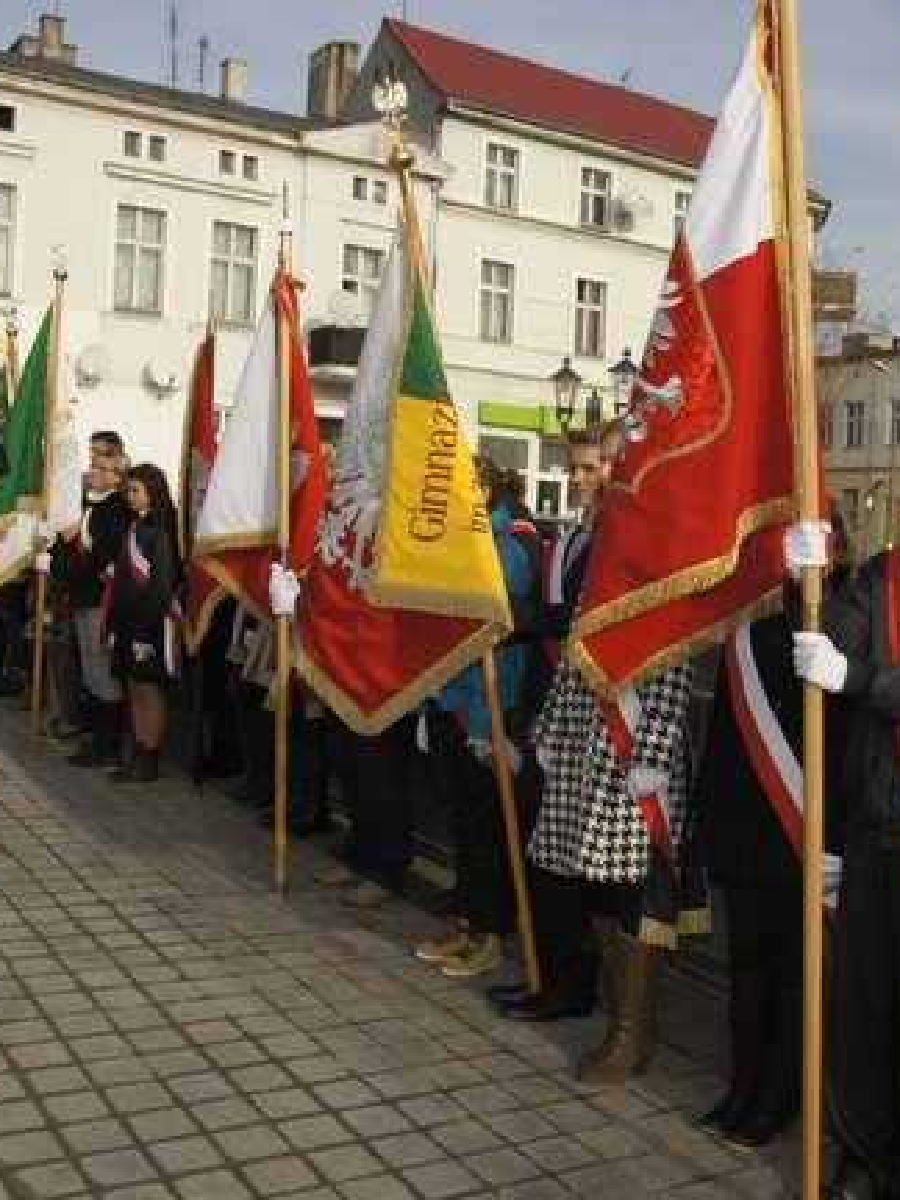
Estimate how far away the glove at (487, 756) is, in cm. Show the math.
Edge pixels: (466, 744), (523, 761)
True size ≈ 19.8 cm
Size in pixels = √((523 − 466)² + (761 − 744)²) = 59 px
Focal length ≈ 1250 px
Depth = focal length × true size ÷ size in pixels = 1250 × 19.8 ÷ 59 = 419.5 cm
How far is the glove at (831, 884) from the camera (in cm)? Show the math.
Edge pixels: (832, 853), (832, 910)
True size ≈ 13.8 cm
Size in pixels = 910 − 853 = 57 px
Depth = focal length × true size ÷ size in pixels = 1250 × 13.8 ÷ 57 = 302.6 cm
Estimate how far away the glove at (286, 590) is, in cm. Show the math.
Edge pixels: (284, 565), (277, 616)
True size ≈ 19.6 cm
Size in pixels = √((284 − 277)² + (616 − 565)²) = 51 px
Depth = focal length × true size ÷ size in pixels = 1250 × 19.6 ÷ 51 = 480.4 cm
